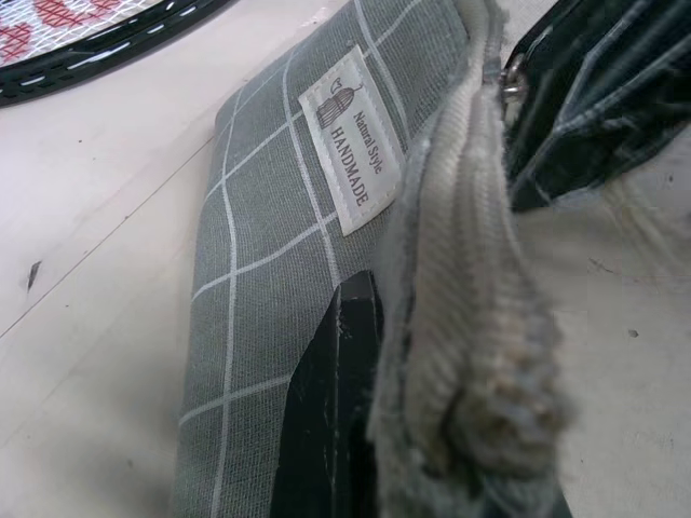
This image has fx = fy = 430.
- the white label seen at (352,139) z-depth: 11.9 centimetres
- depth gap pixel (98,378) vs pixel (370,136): 2.8 centimetres
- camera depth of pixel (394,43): 11.0 centimetres
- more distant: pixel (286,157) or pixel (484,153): Pixel (286,157)
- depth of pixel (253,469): 10.0 centimetres
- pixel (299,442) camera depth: 6.3 centimetres
